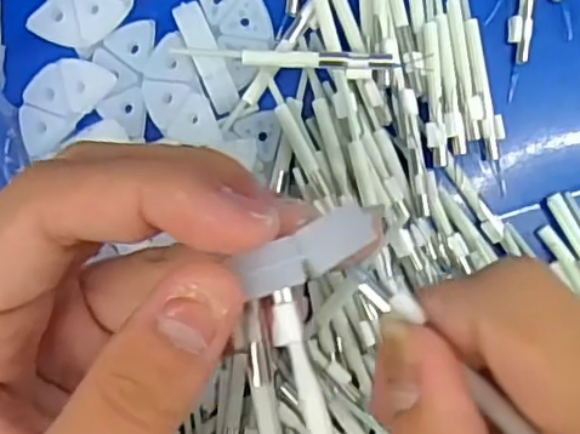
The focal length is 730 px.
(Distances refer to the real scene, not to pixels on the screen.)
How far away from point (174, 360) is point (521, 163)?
160 mm

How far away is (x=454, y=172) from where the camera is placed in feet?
0.816

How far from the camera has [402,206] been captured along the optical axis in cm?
24.0

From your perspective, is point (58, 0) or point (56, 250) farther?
point (58, 0)

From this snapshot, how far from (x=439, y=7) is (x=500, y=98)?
0.037m

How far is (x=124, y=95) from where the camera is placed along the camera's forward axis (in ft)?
0.818

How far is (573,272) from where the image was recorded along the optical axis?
246 mm

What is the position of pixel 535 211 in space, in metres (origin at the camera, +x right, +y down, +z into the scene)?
(0.085, -0.002, 0.250)

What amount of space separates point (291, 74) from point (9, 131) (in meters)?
0.096

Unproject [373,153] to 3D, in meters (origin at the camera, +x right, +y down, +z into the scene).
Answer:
(0.027, -0.021, 0.240)

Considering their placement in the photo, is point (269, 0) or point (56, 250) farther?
point (269, 0)

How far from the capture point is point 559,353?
0.126 meters

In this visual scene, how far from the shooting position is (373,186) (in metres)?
0.235

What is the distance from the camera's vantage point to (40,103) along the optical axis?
9.63 inches

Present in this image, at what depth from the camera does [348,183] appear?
238mm

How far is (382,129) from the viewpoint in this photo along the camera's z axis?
24.3cm

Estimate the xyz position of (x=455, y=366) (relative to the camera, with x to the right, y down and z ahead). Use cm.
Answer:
(3.1, 2.8, 13.6)

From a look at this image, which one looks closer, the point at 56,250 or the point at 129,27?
the point at 56,250

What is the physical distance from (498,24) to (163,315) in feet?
0.560

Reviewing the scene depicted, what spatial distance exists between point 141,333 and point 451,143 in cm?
14.8

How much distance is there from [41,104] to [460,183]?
0.467ft
